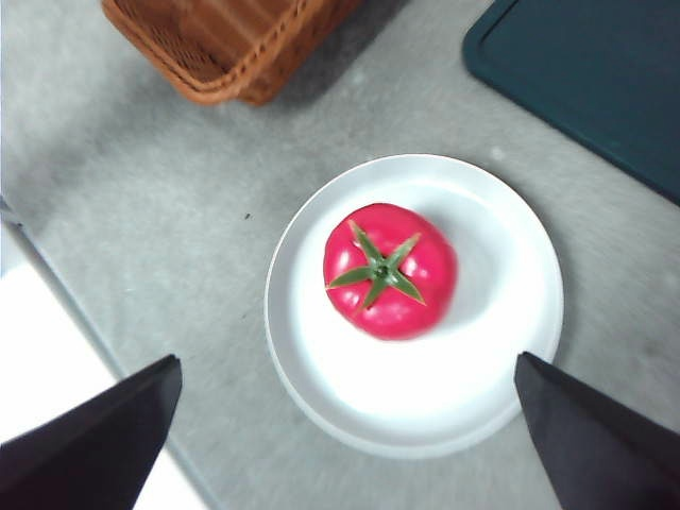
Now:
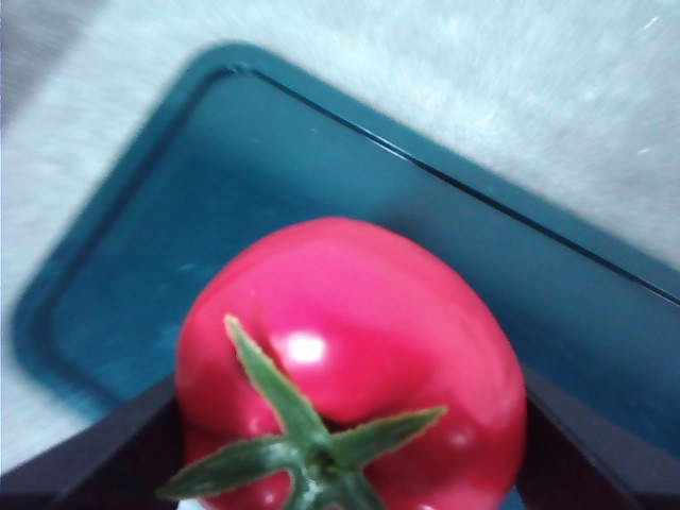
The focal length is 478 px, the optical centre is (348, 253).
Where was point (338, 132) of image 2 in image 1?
out of view
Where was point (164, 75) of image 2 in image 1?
out of view
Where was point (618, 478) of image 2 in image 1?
on the gripper
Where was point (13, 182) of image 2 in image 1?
out of view
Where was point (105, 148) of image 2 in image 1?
out of view
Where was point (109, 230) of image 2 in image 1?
out of view
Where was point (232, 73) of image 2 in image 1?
out of view
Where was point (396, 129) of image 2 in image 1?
out of view
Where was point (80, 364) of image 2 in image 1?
[505, 62]
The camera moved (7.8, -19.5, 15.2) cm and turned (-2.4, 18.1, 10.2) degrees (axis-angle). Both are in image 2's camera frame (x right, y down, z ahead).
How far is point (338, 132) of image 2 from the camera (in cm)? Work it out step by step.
In image 1: out of view, so can't triangulate
Estimated depth ≈ 19.9 cm
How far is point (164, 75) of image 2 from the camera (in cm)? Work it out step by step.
In image 1: out of view, so can't triangulate
Estimated depth ≈ 21.1 cm
